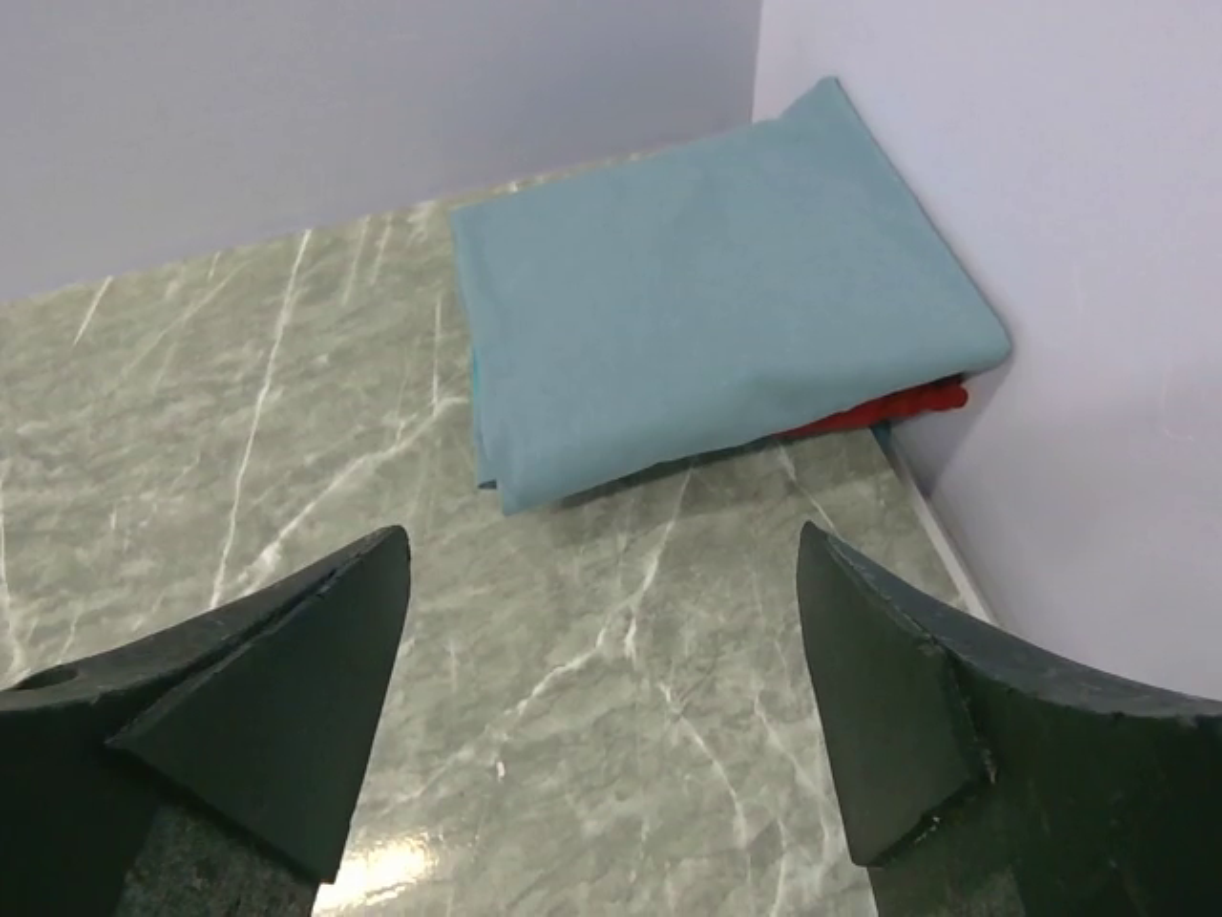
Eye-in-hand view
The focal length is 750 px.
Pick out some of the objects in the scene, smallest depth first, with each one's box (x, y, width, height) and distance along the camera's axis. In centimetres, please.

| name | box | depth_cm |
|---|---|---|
| blue-gray folded cloth | [453, 78, 557, 436] | 39.5 |
| red cloth | [779, 376, 189, 63] | 41.6 |

